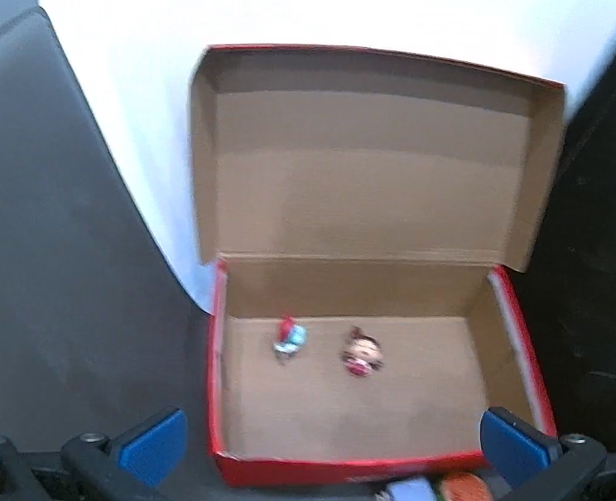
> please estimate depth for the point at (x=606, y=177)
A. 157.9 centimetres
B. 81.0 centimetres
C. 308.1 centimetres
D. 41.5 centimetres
D.
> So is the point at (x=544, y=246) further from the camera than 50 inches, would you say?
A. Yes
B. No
B.
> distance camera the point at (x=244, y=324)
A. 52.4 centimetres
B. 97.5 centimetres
A.
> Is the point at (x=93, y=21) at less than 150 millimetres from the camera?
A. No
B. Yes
A.
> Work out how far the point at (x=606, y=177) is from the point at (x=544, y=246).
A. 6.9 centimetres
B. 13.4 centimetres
B.
